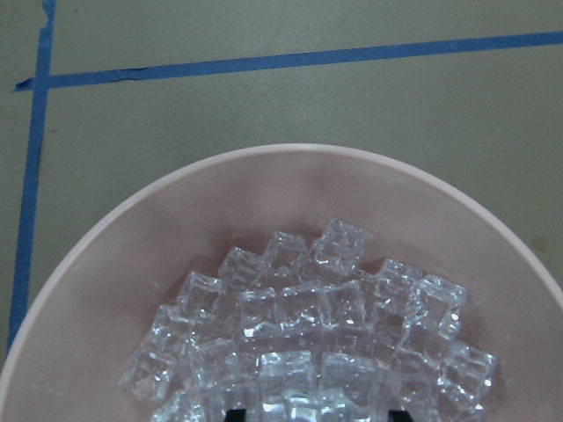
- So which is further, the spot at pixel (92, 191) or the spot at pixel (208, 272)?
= spot at pixel (92, 191)
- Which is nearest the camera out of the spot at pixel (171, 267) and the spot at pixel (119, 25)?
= spot at pixel (171, 267)
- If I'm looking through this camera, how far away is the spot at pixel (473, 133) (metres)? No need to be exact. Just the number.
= 0.26
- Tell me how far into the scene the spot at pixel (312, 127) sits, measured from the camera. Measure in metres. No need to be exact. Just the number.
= 0.27
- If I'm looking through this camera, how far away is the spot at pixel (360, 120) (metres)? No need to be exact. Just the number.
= 0.27
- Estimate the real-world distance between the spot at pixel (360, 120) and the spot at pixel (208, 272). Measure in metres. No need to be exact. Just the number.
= 0.14
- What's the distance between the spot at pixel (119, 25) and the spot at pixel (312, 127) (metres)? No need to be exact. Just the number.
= 0.16
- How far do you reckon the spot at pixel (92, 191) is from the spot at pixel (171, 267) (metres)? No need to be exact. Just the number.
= 0.10
